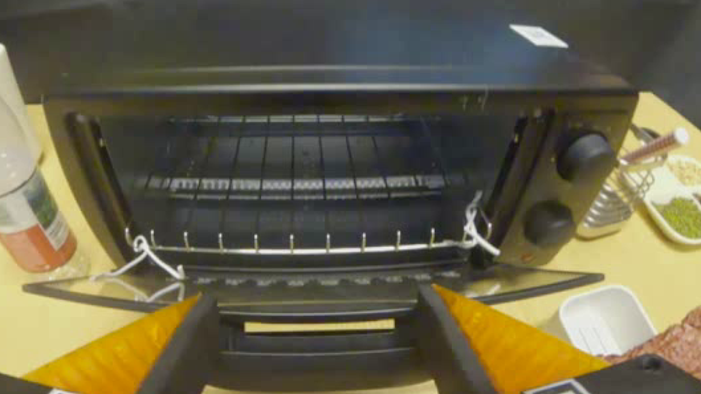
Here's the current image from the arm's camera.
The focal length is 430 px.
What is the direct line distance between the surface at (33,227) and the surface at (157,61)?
Just about 16.2 centimeters.
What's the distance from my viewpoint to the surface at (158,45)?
The depth is 22.5 centimeters.
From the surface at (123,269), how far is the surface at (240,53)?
Around 19.7 centimeters.
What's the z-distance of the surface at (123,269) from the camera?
Its depth is about 27.8 centimeters.
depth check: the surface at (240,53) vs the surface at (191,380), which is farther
The more distant is the surface at (240,53).
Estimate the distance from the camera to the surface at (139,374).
Depth: 9.3 centimeters.
